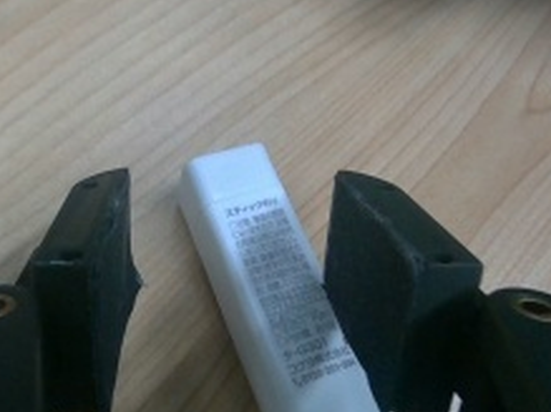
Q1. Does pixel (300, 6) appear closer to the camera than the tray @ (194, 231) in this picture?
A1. I don't see the tray anywhere in the frame.

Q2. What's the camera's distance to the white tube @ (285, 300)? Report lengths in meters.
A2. 0.110 m

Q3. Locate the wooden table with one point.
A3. (350, 59)

